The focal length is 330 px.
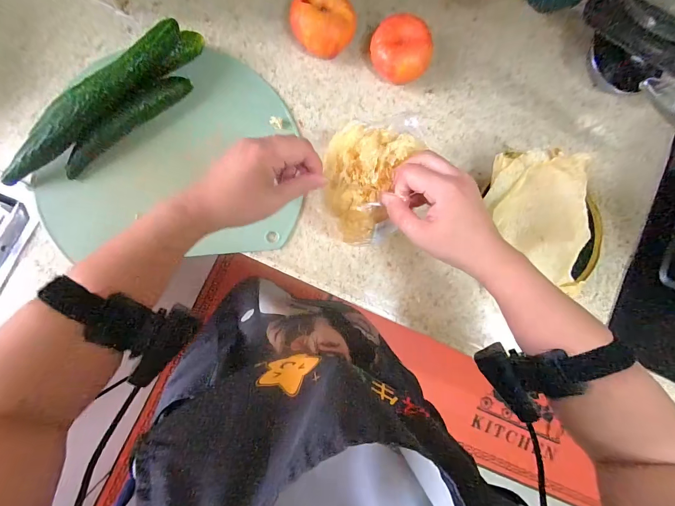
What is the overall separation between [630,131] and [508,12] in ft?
0.925

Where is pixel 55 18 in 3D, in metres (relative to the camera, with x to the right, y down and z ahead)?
(-0.388, -0.322, 0.450)

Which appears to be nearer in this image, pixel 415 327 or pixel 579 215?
pixel 579 215

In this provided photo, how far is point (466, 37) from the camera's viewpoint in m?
0.526

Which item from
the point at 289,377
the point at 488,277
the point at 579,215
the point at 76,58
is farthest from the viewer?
the point at 76,58

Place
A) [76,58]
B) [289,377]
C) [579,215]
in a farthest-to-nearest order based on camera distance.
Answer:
[76,58] > [579,215] > [289,377]

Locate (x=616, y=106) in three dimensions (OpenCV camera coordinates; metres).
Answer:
(0.476, -0.250, 0.560)

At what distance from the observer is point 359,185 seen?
1.137 feet

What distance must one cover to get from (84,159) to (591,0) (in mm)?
777

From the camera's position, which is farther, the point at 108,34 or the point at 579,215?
the point at 108,34

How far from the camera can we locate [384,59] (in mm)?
459

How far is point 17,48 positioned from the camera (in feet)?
1.454

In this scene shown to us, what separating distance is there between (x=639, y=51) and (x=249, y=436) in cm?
76.5

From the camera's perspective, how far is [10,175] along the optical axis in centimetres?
40.5

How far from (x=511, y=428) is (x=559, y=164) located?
125.9 centimetres

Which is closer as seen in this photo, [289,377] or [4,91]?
[289,377]

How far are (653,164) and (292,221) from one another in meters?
0.610

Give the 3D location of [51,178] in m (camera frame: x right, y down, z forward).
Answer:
(-0.360, -0.094, 0.413)

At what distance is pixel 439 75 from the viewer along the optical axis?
1.685ft

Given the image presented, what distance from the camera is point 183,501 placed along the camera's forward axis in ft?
0.511

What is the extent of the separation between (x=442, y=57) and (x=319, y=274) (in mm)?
395

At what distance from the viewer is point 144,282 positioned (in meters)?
0.262

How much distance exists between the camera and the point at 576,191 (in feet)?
1.336
